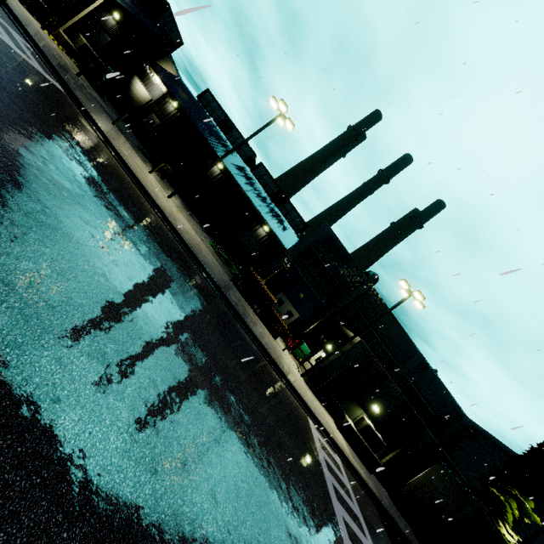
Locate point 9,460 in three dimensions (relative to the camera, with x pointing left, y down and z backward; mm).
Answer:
(2318, 1664, -2404)

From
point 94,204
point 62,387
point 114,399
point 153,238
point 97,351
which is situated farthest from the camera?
point 153,238

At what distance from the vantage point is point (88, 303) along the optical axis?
4.70 metres

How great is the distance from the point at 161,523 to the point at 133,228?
8276mm

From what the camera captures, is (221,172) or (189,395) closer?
(189,395)

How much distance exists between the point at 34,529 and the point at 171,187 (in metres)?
27.0

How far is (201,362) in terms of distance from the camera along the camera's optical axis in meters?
7.10

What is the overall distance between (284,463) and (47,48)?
23.6 metres

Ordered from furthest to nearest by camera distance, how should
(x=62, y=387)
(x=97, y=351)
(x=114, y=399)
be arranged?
(x=97, y=351) > (x=114, y=399) > (x=62, y=387)

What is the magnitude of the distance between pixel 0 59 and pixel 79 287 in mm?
9544

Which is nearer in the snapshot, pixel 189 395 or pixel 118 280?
pixel 189 395

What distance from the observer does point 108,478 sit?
3.06m

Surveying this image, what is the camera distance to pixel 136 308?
19.7 ft

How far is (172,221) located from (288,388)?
35.2 ft

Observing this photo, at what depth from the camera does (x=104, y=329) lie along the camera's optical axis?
462cm

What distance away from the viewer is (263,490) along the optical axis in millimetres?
5762

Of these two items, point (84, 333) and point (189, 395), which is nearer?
point (84, 333)

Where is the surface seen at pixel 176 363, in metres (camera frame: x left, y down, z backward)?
(2.10, 2.01, -5.98)

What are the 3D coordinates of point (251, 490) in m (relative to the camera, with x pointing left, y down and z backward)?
(0.41, 4.29, -5.35)

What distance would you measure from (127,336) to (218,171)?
105ft

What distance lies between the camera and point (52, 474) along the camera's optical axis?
8.57 ft

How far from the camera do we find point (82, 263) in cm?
531

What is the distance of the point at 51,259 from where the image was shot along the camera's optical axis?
459 centimetres
